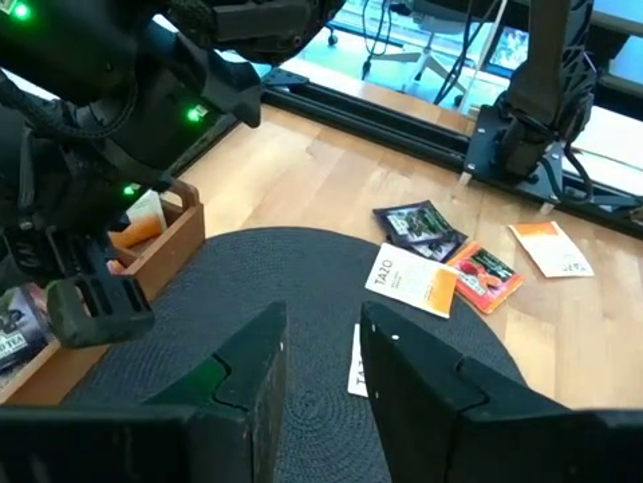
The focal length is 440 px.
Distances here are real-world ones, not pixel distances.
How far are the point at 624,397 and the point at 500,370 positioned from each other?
115 millimetres

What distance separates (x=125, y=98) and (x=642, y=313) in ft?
1.76

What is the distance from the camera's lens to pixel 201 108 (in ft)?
0.65

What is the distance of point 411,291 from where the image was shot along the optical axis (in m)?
0.43

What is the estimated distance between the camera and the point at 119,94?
0.593ft

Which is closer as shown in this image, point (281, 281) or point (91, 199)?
point (91, 199)

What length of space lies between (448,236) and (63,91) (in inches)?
16.20

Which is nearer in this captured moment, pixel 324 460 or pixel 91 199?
pixel 91 199

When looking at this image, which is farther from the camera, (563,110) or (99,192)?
(563,110)

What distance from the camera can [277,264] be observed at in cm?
42.8

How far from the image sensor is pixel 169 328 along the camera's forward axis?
0.36m

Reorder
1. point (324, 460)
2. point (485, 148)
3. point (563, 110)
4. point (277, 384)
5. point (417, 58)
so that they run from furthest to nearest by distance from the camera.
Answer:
1. point (417, 58)
2. point (485, 148)
3. point (563, 110)
4. point (324, 460)
5. point (277, 384)

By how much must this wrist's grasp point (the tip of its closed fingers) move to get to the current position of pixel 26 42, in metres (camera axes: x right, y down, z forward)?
(-0.109, -0.092, 0.039)

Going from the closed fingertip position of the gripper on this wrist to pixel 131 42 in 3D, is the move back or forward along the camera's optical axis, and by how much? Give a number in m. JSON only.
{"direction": "forward", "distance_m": 0.062}

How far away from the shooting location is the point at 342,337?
38.4 cm

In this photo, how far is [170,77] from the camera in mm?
184

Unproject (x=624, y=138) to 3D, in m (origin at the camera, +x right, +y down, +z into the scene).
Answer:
(0.511, -0.173, 0.771)

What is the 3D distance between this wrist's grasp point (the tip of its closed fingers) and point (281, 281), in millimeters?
308

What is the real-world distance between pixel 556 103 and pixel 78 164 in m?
0.49

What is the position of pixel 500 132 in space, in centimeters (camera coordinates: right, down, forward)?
(25.5, -15.6, 64.2)

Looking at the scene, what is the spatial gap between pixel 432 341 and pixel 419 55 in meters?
2.79

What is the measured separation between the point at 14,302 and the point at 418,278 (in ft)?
1.15

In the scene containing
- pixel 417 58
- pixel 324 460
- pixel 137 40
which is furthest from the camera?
pixel 417 58

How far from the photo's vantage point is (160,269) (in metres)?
0.36

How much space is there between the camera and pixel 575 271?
50.4 centimetres

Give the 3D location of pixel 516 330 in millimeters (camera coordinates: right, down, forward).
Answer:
(187, 86, 431)

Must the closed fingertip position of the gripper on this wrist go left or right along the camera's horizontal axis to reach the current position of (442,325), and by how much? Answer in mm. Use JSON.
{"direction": "right", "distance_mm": 111}
